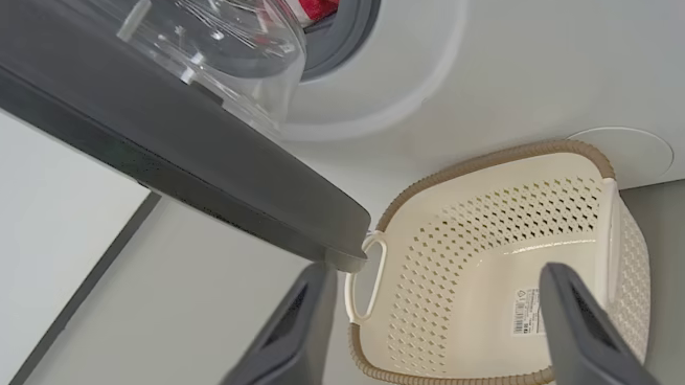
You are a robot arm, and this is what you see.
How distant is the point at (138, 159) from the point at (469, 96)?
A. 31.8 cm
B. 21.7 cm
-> A. 31.8 cm
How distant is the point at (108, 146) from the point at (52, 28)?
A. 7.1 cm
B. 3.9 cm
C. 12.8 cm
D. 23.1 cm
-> B. 3.9 cm
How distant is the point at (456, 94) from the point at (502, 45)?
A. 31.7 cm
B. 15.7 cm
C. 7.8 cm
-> C. 7.8 cm
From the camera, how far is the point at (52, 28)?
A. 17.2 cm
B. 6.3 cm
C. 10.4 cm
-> A. 17.2 cm
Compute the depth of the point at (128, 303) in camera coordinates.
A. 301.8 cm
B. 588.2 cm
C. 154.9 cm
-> C. 154.9 cm
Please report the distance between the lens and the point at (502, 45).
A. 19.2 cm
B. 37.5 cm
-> B. 37.5 cm
